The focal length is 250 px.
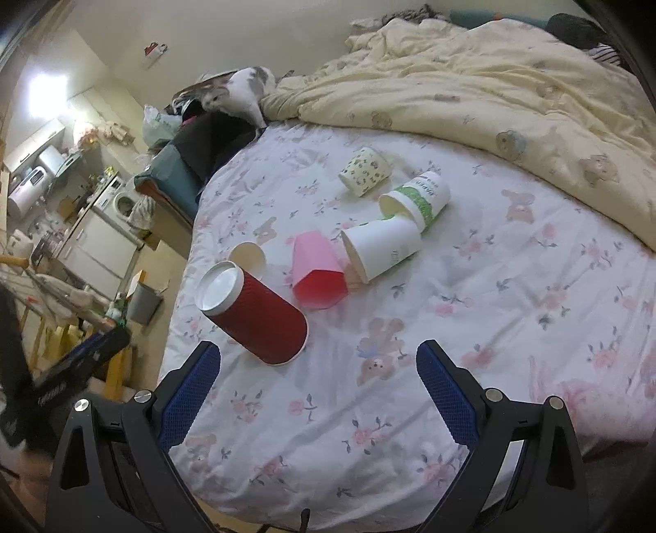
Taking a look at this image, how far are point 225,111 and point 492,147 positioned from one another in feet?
3.210

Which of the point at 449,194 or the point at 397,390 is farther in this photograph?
the point at 449,194

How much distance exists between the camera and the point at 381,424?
20.2cm

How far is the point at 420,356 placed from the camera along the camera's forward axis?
0.352 feet

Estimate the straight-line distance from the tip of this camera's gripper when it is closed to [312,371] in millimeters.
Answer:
169

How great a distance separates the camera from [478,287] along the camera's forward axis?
24.0 cm

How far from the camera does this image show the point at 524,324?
0.189 m

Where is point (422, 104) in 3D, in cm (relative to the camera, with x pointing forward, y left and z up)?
(37.5, -20.0, 32.5)

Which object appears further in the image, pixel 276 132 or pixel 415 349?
pixel 276 132

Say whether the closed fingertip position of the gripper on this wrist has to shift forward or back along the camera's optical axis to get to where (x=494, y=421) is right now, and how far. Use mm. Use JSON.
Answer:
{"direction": "back", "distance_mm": 77}

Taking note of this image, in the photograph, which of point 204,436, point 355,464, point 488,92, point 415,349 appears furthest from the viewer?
point 488,92

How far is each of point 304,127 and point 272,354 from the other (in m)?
0.700

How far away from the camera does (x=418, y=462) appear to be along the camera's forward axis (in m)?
0.166

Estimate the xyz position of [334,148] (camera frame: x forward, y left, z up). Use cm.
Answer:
(54.3, -3.8, 29.3)

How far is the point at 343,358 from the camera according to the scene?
27.0cm

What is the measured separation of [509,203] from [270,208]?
1.437 ft

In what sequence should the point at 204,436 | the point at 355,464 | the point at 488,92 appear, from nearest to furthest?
1. the point at 355,464
2. the point at 204,436
3. the point at 488,92

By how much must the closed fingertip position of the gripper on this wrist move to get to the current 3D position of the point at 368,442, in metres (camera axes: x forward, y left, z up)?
(0.065, -0.046, -0.121)

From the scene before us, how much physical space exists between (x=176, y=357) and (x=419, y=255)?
0.412 metres

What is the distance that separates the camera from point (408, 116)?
1.320 feet

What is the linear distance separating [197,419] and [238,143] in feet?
2.973

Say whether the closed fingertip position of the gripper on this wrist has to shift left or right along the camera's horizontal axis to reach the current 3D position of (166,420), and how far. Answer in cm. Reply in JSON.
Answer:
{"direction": "left", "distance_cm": 5.0}

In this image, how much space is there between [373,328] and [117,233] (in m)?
2.916

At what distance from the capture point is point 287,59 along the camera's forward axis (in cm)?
109.7

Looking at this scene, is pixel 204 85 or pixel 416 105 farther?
pixel 204 85

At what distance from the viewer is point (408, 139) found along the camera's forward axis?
42.7cm

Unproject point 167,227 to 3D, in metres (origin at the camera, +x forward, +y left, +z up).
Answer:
(0.921, 0.637, 0.195)
